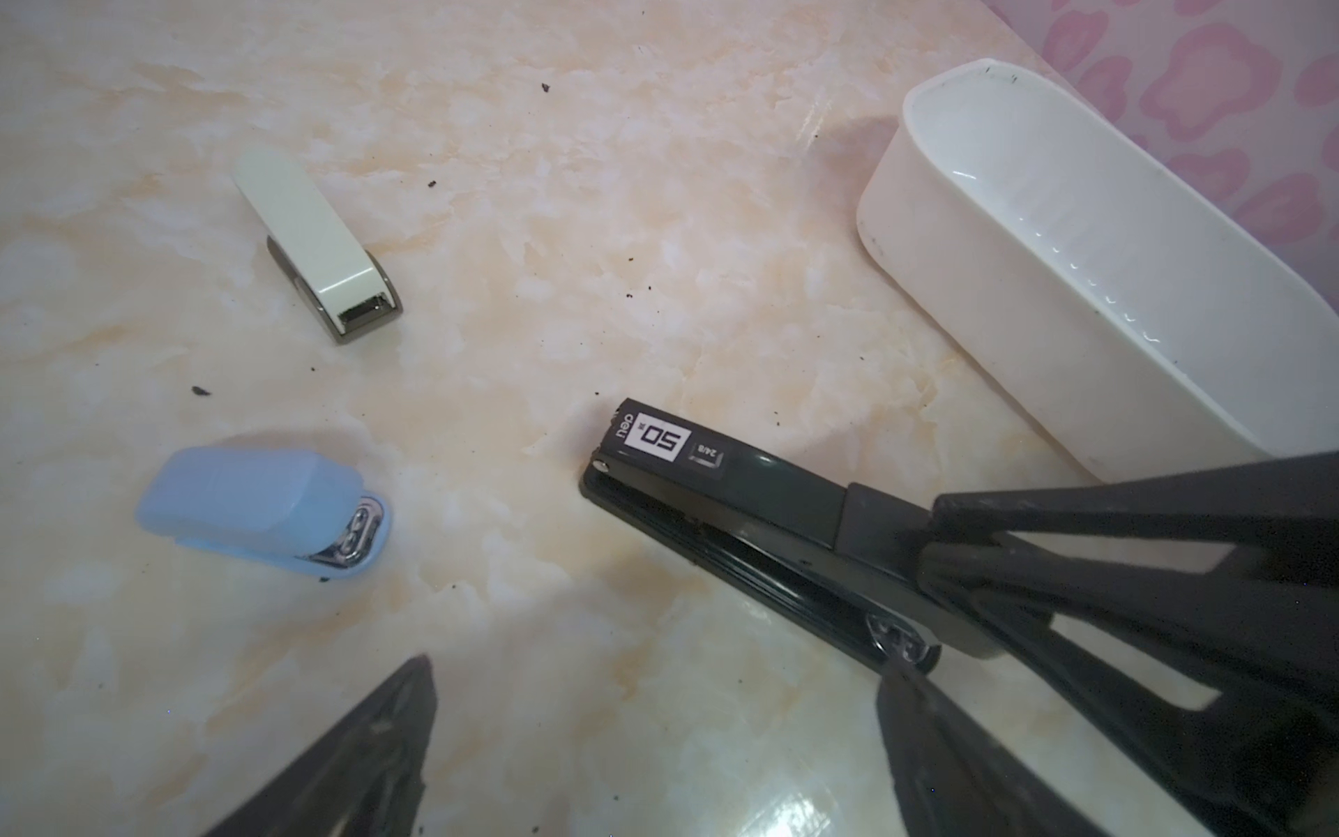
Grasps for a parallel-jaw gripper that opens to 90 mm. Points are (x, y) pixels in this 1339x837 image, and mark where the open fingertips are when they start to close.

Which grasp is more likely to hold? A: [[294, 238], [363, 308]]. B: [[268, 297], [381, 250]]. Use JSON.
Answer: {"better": "B", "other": "too_narrow"}

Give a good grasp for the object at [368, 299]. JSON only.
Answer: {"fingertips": [[266, 299], [378, 246]]}

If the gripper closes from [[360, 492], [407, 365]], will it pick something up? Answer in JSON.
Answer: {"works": false, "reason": "finger_hits_object"}

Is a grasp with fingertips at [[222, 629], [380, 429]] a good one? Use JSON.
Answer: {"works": true}

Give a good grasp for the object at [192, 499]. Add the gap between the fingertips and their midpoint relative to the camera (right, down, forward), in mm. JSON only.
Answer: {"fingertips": [[241, 599], [315, 444]], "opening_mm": 48, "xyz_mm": [-118, 29, 149]}

